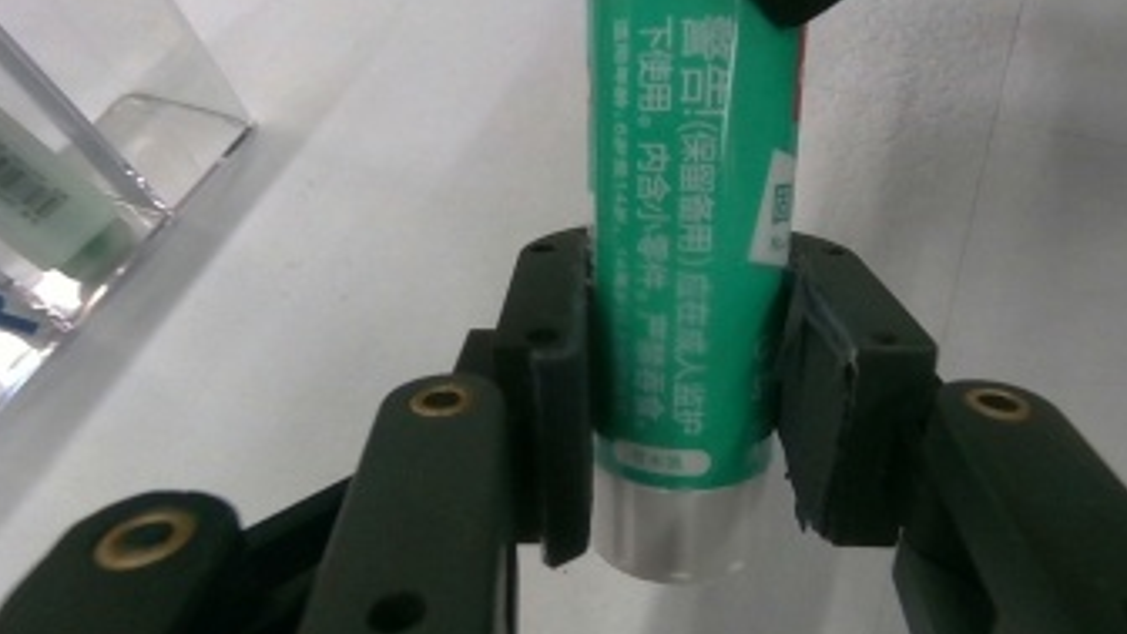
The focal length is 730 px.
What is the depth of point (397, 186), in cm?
21.2
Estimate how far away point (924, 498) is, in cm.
7.6
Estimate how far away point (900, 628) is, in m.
0.136
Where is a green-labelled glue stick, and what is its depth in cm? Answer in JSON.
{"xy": [692, 55], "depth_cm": 7.8}
